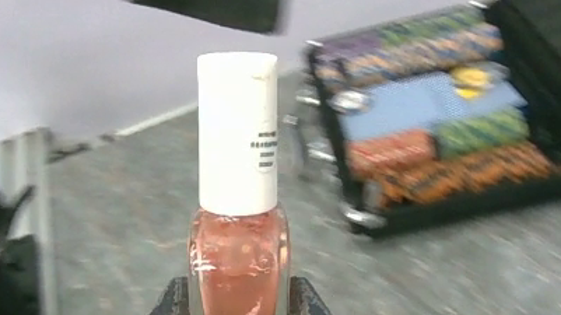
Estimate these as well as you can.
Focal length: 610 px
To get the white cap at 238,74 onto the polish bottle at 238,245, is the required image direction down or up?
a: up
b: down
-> b: down
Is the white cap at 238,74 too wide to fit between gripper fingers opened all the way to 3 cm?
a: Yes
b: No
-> b: No
